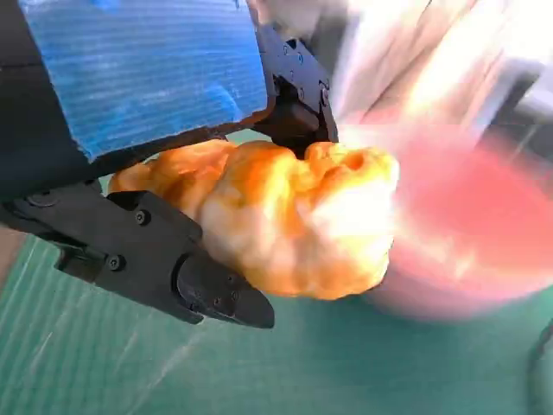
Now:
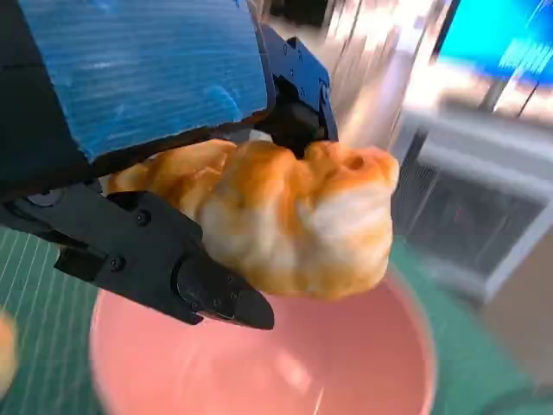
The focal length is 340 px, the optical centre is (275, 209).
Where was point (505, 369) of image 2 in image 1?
out of view
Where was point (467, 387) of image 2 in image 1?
out of view
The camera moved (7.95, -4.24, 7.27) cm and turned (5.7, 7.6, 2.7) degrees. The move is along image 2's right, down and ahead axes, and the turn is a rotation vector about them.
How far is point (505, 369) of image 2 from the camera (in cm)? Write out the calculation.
In image 1: out of view, so can't triangulate
Estimated depth ≈ 31.1 cm
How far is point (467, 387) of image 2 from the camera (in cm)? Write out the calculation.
In image 1: out of view, so can't triangulate
Estimated depth ≈ 28.7 cm
